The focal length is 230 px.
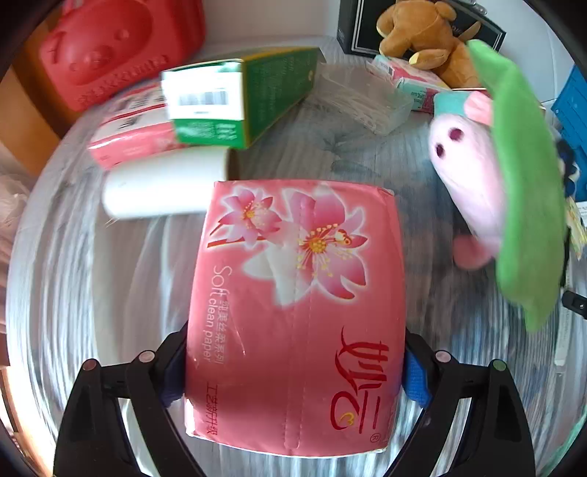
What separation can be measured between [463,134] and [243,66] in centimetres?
10.7

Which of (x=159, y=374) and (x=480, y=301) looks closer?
(x=159, y=374)

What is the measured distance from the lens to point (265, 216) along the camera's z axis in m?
0.09

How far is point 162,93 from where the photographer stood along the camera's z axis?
13.9cm

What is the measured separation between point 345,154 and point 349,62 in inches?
8.30

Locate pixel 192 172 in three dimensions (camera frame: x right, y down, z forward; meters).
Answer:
(-0.063, -0.048, 0.125)

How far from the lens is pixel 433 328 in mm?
125

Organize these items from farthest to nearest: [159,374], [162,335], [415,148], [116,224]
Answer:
[415,148], [116,224], [162,335], [159,374]

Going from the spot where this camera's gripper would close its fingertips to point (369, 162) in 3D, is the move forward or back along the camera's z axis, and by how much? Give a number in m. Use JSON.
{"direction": "forward", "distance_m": 0.037}

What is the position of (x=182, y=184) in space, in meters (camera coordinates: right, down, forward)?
(-0.071, -0.041, 0.128)

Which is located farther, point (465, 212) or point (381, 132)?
point (381, 132)

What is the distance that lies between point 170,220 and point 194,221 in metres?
0.02

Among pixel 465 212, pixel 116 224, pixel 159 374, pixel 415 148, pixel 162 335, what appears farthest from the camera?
pixel 415 148

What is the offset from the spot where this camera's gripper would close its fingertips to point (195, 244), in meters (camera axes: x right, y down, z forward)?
(-0.066, -0.038, 0.014)

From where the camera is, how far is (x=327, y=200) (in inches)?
3.57

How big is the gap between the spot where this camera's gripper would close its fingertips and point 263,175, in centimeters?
9.9

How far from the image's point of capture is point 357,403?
2.51 inches

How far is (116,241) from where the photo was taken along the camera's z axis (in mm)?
144

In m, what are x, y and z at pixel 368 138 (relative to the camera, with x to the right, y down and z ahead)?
(0.068, -0.099, 0.178)

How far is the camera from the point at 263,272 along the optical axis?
82 millimetres

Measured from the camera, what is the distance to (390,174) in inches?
6.41

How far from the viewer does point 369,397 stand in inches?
2.54

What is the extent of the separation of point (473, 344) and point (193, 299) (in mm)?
189

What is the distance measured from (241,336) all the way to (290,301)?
0.02 m

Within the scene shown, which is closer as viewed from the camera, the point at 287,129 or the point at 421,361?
the point at 421,361

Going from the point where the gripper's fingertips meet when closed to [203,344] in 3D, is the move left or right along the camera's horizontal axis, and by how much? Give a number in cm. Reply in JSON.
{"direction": "left", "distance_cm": 3.2}

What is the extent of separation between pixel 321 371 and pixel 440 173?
0.344ft
